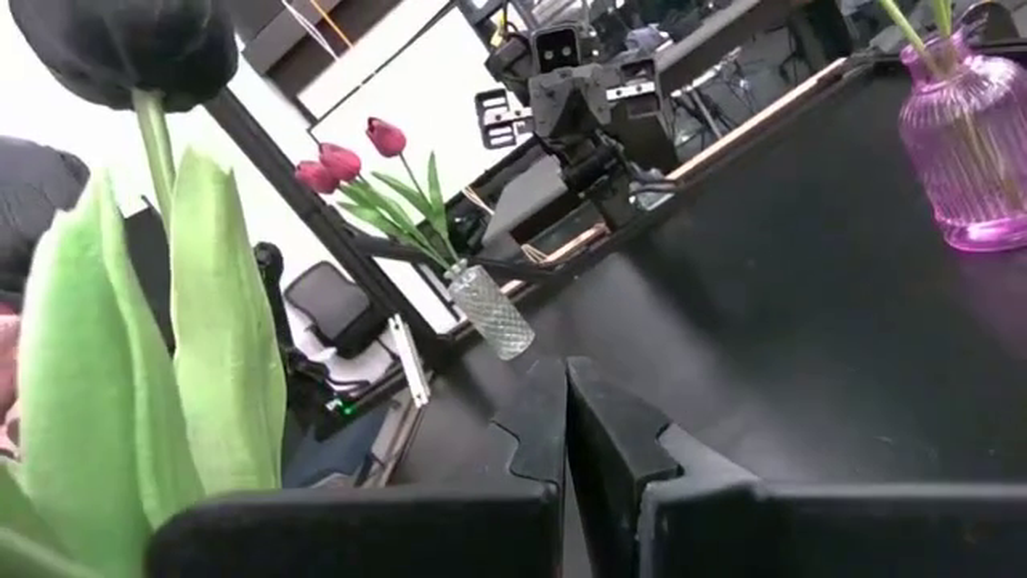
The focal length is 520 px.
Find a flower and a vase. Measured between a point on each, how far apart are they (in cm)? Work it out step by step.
Flower: pixel (387, 137), depth ~ 54.8 cm
Vase: pixel (965, 109), depth ~ 28.6 cm
Offset across the image ~ 39.3 cm
Depth offset = 54.8 - 28.6 = 26.2 cm
Total distance = sqrt(offset across the image**2 + depth offset**2) = sqrt(39.3**2 + 26.2**2) = 47.2 cm
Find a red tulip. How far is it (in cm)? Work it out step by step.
Location: (340, 159)
Edge pixels: (319, 155), (358, 171)
Apparent size = sqrt((358 - 319)**2 + (171 - 155)**2) = 42 px
Real size ~ 4.0 cm
Depth = focal length * real size / apparent size = 520 * 4.0 / 42 = 49.5 cm
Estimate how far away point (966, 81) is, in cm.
28.5
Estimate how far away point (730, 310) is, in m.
0.438
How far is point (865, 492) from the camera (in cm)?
3.6
